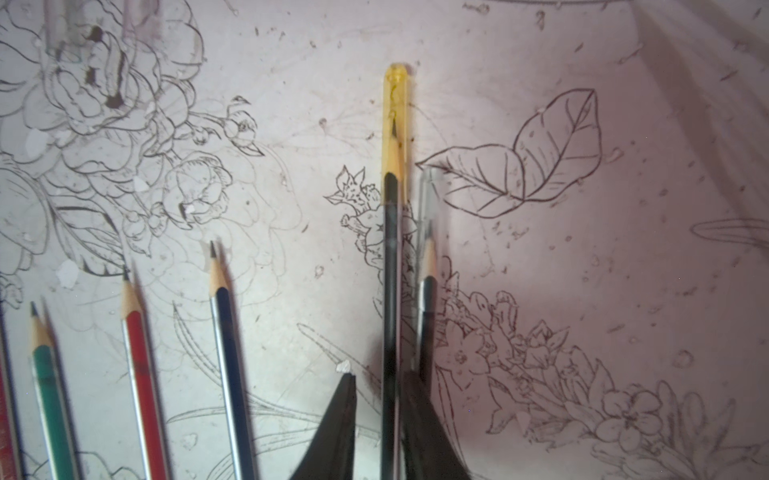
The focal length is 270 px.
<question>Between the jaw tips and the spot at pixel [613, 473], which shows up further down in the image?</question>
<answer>the spot at pixel [613, 473]</answer>
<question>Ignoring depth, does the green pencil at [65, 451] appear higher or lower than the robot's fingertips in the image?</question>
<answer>lower</answer>
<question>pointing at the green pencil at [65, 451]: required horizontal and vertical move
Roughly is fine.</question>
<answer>14 cm left / 5 cm down</answer>
